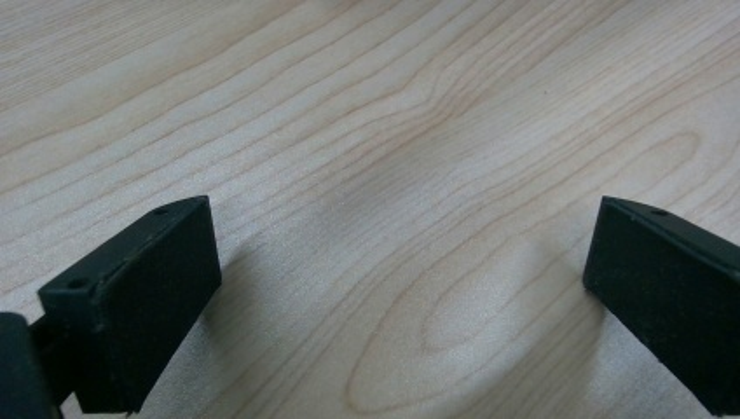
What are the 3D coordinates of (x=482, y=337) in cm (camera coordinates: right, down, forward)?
(2.7, 3.0, 8.9)

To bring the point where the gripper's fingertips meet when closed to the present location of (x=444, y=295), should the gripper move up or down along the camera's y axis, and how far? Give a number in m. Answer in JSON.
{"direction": "down", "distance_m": 0.019}

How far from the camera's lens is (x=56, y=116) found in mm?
115

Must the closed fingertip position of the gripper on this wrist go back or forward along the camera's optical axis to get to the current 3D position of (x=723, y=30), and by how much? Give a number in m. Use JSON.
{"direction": "forward", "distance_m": 0.018}

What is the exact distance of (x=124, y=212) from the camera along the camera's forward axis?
102 mm

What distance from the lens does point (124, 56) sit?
0.409 feet

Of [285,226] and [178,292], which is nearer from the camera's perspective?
[178,292]

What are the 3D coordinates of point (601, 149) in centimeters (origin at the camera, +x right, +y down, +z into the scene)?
(6.8, -1.8, 11.0)

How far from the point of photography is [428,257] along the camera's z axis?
97 millimetres

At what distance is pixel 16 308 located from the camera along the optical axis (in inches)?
3.64

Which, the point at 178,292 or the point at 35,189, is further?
the point at 35,189

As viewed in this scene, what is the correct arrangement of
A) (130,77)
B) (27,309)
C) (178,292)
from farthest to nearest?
(130,77) → (27,309) → (178,292)

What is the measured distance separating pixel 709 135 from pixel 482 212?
0.248 feet

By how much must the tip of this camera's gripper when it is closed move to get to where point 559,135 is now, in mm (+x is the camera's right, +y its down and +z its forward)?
(47, -24, 1)

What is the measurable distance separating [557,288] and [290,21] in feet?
0.391

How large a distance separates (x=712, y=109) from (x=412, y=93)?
93mm

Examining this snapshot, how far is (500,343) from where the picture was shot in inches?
3.50

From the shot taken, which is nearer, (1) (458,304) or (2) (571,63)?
(1) (458,304)

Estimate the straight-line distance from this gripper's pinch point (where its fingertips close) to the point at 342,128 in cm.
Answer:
3.2

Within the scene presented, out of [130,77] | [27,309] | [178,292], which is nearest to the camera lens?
[178,292]

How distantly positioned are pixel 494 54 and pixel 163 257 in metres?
0.115

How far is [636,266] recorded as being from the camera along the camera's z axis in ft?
0.238

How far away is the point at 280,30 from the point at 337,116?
4.2cm

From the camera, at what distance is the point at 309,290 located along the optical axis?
3.70 inches

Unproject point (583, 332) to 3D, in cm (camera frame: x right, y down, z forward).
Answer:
(5.1, 2.9, 9.0)

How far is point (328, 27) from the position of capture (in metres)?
0.130

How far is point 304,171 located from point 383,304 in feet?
0.140
